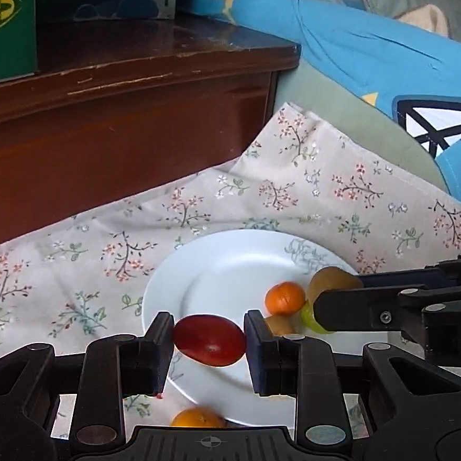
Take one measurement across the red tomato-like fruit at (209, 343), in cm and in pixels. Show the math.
Physical size ≈ 2.0 cm
Endpoints: (209, 315), (209, 365)
Apparent size = 365 - 315 = 50 px
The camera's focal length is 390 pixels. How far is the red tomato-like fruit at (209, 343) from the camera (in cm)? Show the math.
Depth = focal length · physical size / apparent size = 390 · 2.0 / 50 = 15.6 cm
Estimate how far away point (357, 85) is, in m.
0.39
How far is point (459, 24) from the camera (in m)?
1.10
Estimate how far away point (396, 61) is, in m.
0.34
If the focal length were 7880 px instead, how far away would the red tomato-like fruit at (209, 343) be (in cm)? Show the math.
Depth = focal length · physical size / apparent size = 7880 · 2.0 / 50 = 315.2 cm
